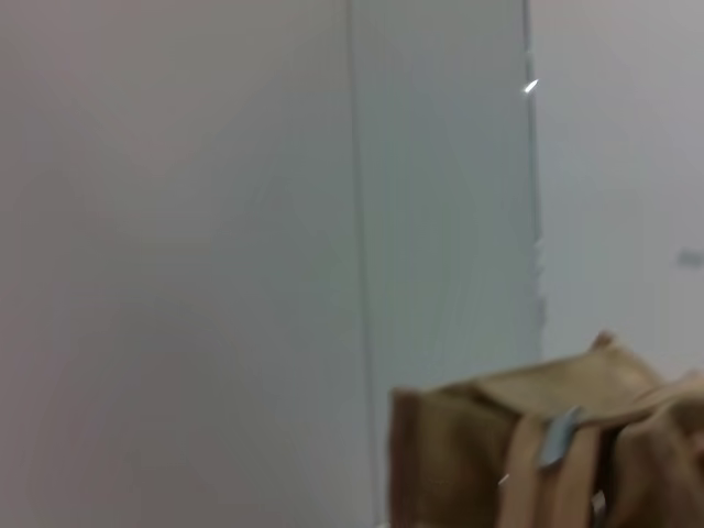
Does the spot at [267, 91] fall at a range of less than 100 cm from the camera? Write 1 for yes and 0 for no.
1
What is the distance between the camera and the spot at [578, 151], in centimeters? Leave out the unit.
94.6
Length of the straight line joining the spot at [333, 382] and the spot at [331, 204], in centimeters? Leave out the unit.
18.1
